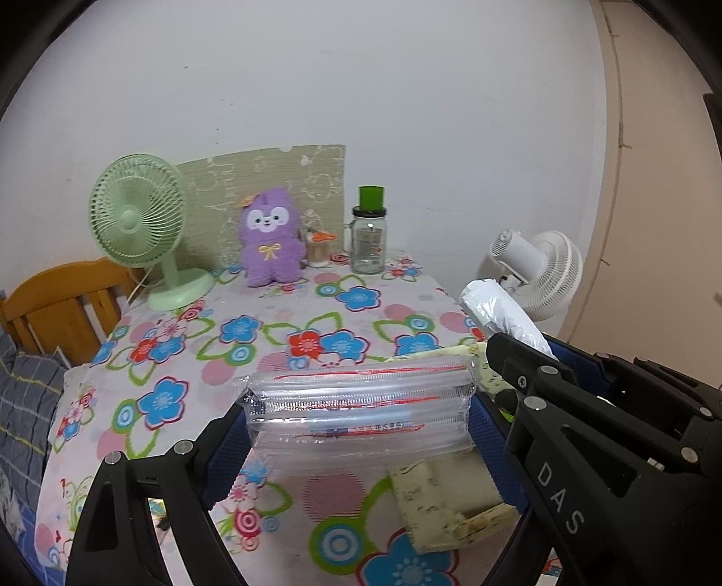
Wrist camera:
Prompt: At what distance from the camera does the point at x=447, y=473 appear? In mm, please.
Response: 207 millimeters

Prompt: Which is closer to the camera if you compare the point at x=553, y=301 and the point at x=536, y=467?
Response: The point at x=536, y=467

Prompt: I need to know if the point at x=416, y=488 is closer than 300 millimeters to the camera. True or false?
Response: True

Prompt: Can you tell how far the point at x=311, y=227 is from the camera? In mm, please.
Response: 655 millimeters

